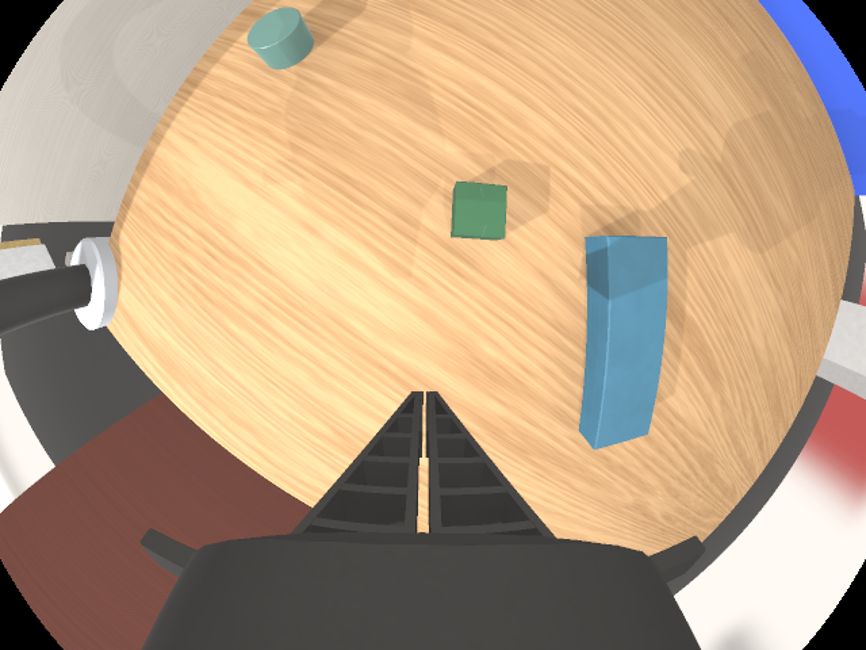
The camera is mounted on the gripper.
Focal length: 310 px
Before approaching the cylinder, the arm must first move 8.8 cm left and 20.2 cm up.
The fingertips would come level with the cylinder after a forward move of 5.1 cm.
From the hand's current position, the block near (479, 210) is to the right.
The jaws are nearer to one of pixel (299, 96) and the block near (623, 336), namely the block near (623, 336).
In the tool frame, the up-or-down offset from the tool line to the block near (479, 210) is 7.9 cm up.
To be in line with pixel (184, 373), the fingertips should slide 19.9 cm left.
Along its own axes, the gripper should go toward pixel (267, 209) by 10.2 cm left and 8.9 cm up.
